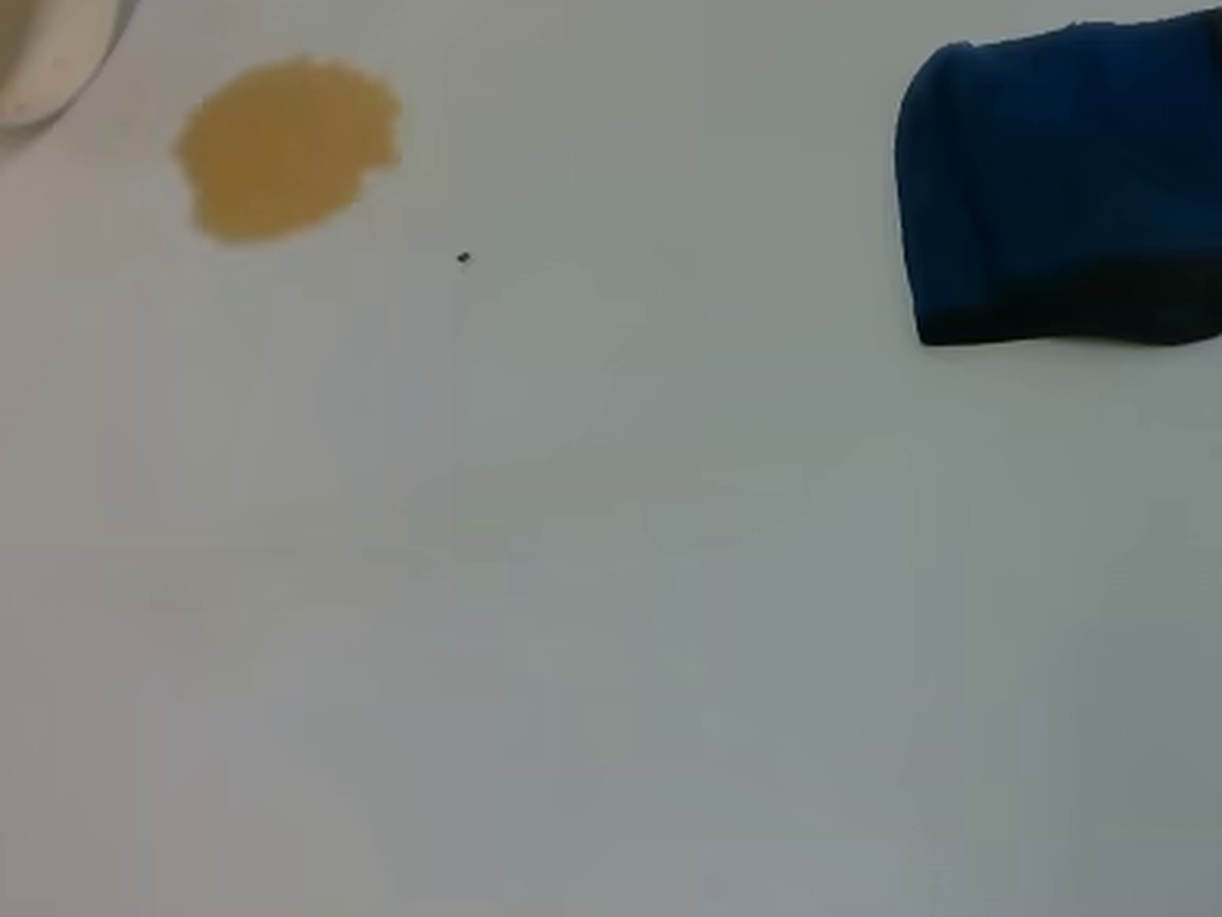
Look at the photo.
> If the camera were level and pointing due south, would the tea stain be toward the west or east?
East.
> Suppose you stand behind the camera facing the same way. Which shoulder, right or left, is the tea stain farther from?
Right.
